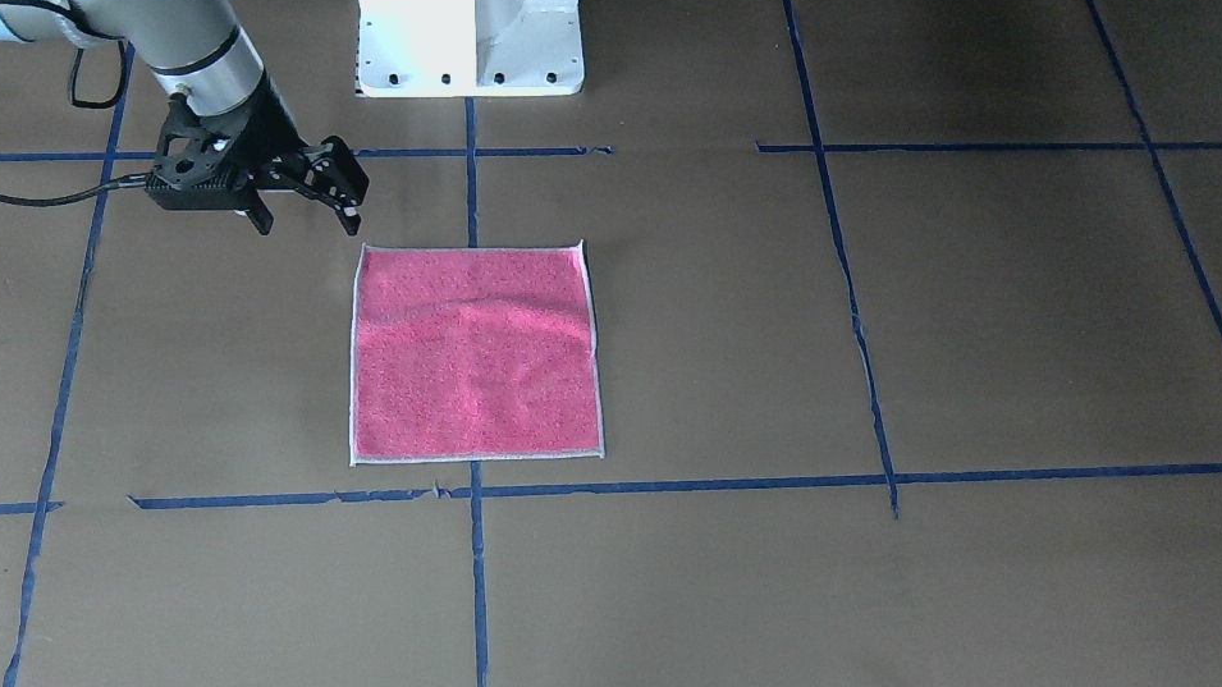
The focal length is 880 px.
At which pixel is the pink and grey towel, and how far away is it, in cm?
(458, 353), 88.7 cm
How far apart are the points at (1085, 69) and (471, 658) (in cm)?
101.7
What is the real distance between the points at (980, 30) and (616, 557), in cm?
83.3
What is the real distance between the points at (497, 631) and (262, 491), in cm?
25.4
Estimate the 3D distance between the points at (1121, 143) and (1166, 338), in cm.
26.8
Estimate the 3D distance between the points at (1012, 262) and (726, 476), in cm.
42.2
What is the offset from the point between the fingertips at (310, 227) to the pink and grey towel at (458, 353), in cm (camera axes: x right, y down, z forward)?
13.7, 11.9, 4.6
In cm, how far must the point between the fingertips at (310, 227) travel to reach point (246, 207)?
6.1
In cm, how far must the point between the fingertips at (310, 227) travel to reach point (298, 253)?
9.9
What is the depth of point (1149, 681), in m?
0.786
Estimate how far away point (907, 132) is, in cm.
103.5
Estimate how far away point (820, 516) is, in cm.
84.1
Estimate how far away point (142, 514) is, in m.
0.812
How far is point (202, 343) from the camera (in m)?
0.883
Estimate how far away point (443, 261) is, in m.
0.929
